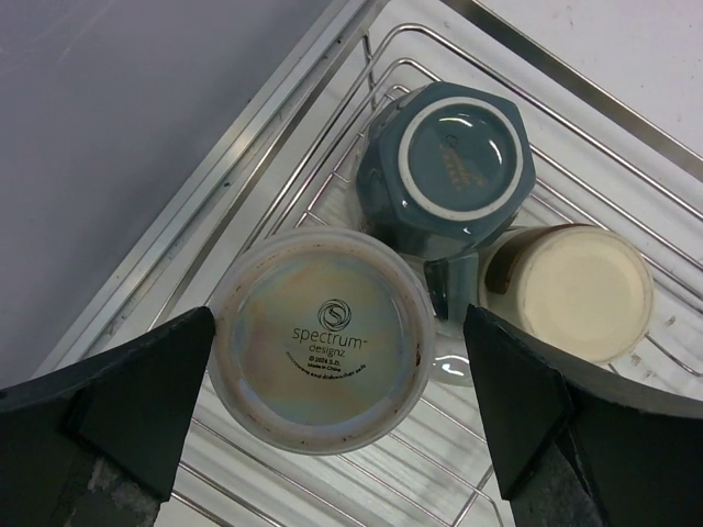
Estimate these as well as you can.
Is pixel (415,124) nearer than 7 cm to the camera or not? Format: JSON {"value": false}
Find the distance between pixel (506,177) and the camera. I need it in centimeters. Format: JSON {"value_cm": 16.3}
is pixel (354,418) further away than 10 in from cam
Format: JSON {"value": false}
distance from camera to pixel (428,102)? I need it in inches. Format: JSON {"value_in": 6.4}
